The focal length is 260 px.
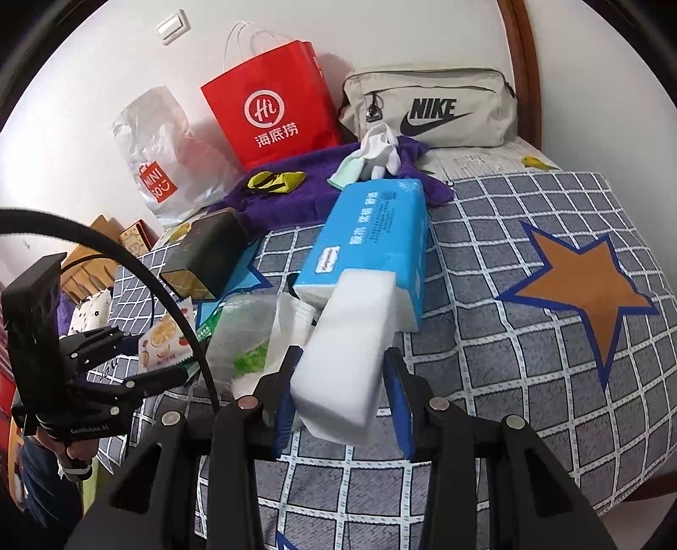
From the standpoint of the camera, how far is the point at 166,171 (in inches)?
16.37

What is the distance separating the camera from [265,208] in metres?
0.339

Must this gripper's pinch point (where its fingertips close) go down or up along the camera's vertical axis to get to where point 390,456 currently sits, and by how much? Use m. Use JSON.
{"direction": "down", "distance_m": 0.073}

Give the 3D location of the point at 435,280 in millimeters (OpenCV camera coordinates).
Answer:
(82, -6, 224)

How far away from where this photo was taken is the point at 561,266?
189mm

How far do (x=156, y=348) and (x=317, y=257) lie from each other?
0.511ft

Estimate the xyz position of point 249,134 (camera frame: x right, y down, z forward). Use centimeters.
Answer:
(-20.2, -32.5, 45.9)

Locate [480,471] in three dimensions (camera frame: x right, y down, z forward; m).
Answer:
(0.081, 0.109, 0.109)

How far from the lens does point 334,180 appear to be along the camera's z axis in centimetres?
38.9

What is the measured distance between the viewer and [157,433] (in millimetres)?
50

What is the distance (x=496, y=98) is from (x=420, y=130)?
0.184 m

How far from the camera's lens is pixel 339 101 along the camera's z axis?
0.492m

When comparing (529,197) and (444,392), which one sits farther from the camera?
(529,197)

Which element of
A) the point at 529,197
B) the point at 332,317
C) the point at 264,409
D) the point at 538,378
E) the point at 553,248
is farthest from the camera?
the point at 529,197

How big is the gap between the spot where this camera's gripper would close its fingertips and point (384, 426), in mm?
71

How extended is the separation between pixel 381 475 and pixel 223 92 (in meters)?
0.632

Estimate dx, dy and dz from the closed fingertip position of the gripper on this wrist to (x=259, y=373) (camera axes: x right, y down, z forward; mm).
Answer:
(-66, 30, 57)

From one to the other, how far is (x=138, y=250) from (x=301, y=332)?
0.984 m

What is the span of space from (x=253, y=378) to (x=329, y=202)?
0.741ft

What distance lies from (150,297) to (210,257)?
19.7 cm

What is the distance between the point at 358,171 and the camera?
357 millimetres

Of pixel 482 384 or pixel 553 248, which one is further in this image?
pixel 553 248

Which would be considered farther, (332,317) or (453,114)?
(453,114)

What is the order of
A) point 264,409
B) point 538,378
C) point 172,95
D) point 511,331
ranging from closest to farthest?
point 264,409, point 538,378, point 511,331, point 172,95

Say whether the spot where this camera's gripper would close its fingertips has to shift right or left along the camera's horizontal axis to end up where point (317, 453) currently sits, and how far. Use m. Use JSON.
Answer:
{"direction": "left", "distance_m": 0.020}

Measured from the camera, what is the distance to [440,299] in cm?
20.9

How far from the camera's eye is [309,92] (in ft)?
1.284
